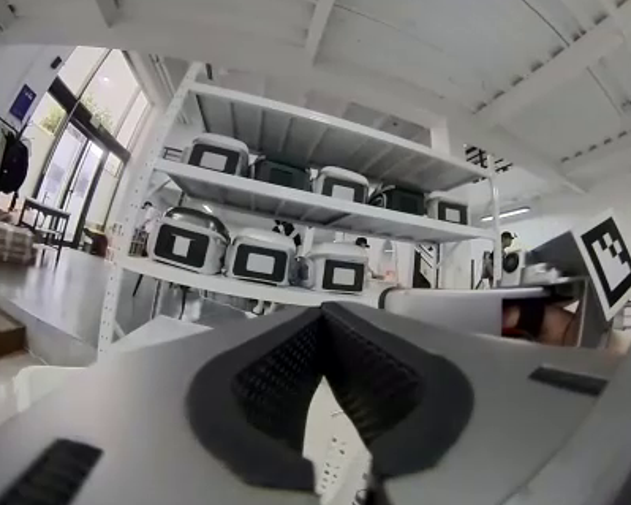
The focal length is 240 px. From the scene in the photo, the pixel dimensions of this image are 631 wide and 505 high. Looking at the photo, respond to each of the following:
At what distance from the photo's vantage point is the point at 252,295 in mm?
884

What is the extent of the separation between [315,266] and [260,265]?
0.833 ft

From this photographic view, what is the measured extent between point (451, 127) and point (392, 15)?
1.25 m

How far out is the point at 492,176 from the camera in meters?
1.33

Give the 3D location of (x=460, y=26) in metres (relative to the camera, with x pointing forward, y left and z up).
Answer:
(1.041, -1.079, 1.515)

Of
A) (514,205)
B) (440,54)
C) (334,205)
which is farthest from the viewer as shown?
(514,205)

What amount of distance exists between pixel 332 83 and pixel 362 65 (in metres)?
0.35

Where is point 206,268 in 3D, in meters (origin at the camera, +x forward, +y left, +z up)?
(0.931, 0.438, -0.077)

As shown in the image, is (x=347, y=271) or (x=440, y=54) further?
(x=440, y=54)

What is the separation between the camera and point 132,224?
2.547ft

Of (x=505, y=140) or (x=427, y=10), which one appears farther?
(x=505, y=140)

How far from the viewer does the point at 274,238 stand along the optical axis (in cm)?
105.7

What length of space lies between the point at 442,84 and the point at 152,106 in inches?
233.53

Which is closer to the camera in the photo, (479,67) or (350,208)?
(350,208)

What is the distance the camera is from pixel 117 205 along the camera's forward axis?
3.97 metres

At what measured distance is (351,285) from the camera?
116.9 centimetres

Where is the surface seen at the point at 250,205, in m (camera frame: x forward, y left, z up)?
(1.286, 0.364, 0.257)

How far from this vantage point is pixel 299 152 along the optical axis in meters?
1.44

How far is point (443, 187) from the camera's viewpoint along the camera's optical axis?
166.6 centimetres

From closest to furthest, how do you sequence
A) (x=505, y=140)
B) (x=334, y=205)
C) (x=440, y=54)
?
(x=334, y=205)
(x=440, y=54)
(x=505, y=140)

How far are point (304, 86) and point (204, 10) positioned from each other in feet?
3.39

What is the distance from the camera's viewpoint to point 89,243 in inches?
135.91

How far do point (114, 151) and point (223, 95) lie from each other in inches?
179.84
